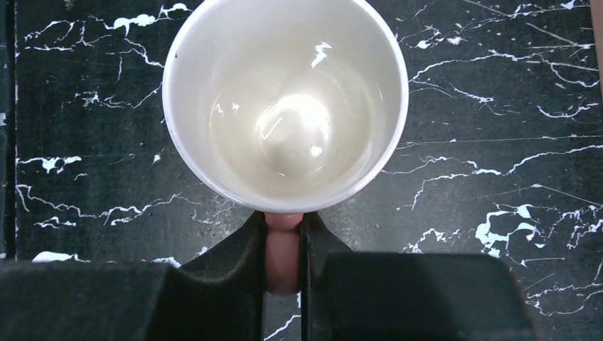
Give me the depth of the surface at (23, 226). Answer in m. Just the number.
0.21
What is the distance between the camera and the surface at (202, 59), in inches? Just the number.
4
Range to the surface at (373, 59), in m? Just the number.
0.11
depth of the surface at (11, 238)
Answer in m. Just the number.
0.21
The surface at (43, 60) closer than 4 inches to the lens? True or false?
false
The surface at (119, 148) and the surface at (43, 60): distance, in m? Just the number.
0.08
